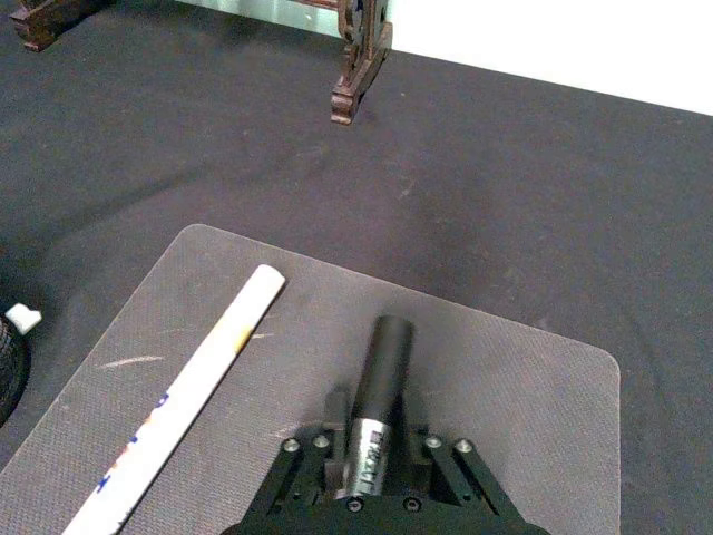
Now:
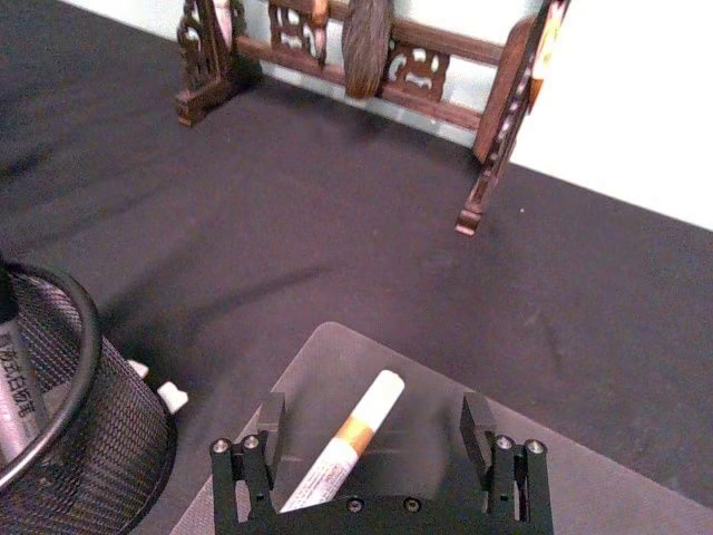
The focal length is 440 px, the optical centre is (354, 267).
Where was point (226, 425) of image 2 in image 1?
[83, 336]
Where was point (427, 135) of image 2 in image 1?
[305, 32]
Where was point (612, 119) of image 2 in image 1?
out of view
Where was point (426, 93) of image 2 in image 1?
out of view
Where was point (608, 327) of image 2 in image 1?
[485, 191]
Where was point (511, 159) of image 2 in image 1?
[391, 46]
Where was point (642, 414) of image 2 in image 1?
[515, 266]
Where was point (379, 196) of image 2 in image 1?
[250, 98]
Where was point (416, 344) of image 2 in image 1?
[286, 233]
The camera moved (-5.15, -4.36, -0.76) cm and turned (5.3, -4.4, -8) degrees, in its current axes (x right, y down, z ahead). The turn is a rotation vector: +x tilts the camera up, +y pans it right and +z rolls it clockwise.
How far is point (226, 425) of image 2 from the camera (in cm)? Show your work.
Match in image 1: (83, 336)
Lens distortion: small
Without the rotation = (83, 336) rotated by (-5.3, 4.4, 8) degrees = (115, 339)
Disparity in x = 115 - 226 = -111 px
Pixels from centre = 115 - 354 = -239 px
Depth = (focal length × move right - pixels from centre × move ahead) / disparity = (440 × (-5.15) - (-239) × (-0.76)) / (-111) = (-2266 - 181.64) / (-111) = -2447.64 / (-111) = 22.1 cm
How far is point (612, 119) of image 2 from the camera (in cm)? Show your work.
Match in image 1: out of view, so can't triangulate
Depth ≈ 30.0 cm
